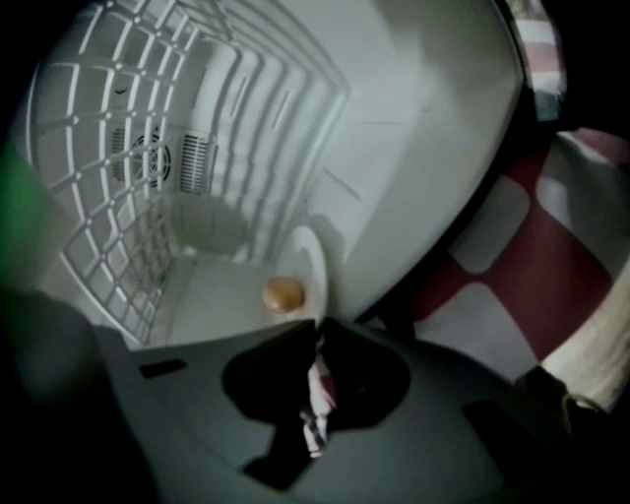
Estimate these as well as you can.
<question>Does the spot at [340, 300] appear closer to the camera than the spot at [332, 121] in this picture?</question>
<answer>Yes.</answer>
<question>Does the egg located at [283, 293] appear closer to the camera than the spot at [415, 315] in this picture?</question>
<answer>No.</answer>
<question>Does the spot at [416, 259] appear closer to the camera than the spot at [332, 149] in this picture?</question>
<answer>Yes.</answer>
